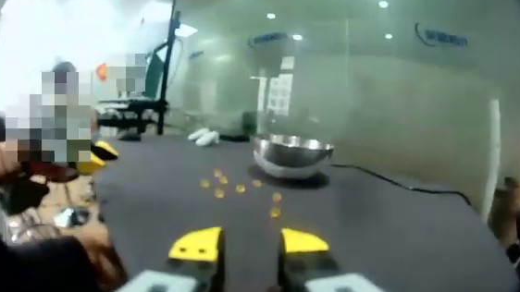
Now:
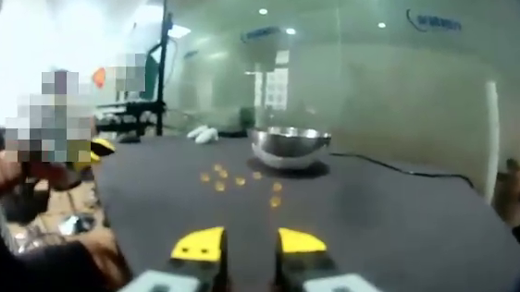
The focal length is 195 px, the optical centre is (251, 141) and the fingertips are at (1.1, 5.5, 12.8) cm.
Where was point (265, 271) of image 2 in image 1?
[264, 275]
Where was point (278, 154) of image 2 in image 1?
[279, 164]
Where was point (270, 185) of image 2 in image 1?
[270, 194]
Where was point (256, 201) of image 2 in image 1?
[256, 209]
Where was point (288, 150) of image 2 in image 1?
[289, 160]
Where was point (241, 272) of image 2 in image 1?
[239, 275]
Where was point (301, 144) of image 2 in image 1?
[303, 155]
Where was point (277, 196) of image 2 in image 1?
[276, 207]
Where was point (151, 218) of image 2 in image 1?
[149, 220]
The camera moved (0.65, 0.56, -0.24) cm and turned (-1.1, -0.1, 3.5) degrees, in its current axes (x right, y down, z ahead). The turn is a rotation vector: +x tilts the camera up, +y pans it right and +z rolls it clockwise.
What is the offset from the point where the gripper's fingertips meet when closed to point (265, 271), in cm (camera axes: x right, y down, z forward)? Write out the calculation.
Same point in image 1: (264, 275)
Lens distortion: too large to triangulate
Depth by eye ≈ 14.6 cm
Right of the camera ≈ 1.2 cm
Down from the camera ≈ 11.7 cm
From the fingertips = (right, down, depth) - fingertips = (1.2, 11.7, 14.6) - (1.1, 5.5, 12.8) = (0.1, 6.2, 1.8) cm
If I closed now, would that point be between the fingertips? no
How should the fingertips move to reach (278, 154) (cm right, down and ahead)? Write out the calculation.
Same point in image 1: (279, 164)
Lens distortion: small
Corrected for the turn = (279, 164) rotated by (1.1, 0.1, -3.5) degrees = (281, 158)
Parallax in y = 158 - 154 = 4 px, too small to triangulate
Depth by eye ≈ 38.6 cm
Right of the camera = (x - centre x) * depth / focal length = (278 - 251) * 38.6 / 195 = 5.3 cm
Down from the camera = (y - centre y) * depth / focal length = (154 - 141) * 38.6 / 195 = 2.6 cm
From the fingertips = (right, down, depth) - fingertips = (5.3, 2.6, 38.6) - (1.1, 5.5, 12.8) = (4.2, -2.9, 25.8) cm
If I closed now, would that point be between the fingertips? no
